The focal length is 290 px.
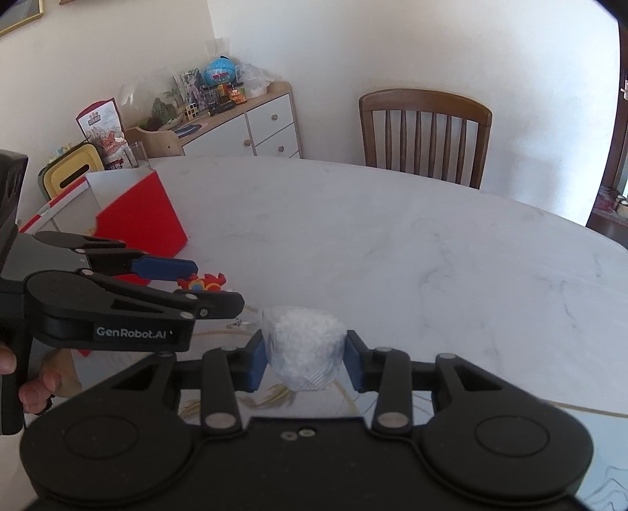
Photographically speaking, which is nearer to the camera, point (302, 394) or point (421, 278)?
point (302, 394)

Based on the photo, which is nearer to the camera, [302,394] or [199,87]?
[302,394]

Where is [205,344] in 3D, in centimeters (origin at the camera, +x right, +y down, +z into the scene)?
(-9.1, 6.8, 24.7)

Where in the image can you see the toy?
[202,283]

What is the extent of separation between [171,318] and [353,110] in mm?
1104

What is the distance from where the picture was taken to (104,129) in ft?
1.916

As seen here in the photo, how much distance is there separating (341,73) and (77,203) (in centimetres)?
96.0

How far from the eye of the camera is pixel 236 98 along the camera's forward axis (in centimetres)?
91.7

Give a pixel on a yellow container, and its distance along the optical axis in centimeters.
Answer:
(66, 173), 53.4 centimeters

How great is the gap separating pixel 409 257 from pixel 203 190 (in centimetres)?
36.9

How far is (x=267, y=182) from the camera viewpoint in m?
0.455

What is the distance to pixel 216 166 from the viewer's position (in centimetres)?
55.3

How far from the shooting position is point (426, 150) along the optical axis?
3.016 ft

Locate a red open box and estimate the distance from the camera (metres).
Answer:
(145, 219), 0.297 metres

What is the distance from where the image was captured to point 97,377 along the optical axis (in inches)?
8.93

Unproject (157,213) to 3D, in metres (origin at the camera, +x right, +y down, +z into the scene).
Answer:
(-0.177, -0.065, 0.309)

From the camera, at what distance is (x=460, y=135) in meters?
0.811

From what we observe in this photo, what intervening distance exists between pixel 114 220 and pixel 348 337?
0.898 feet

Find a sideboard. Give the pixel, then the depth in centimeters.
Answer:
[251,125], 90.9 centimeters

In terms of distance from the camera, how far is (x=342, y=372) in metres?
0.211

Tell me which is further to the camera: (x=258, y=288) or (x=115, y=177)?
(x=115, y=177)
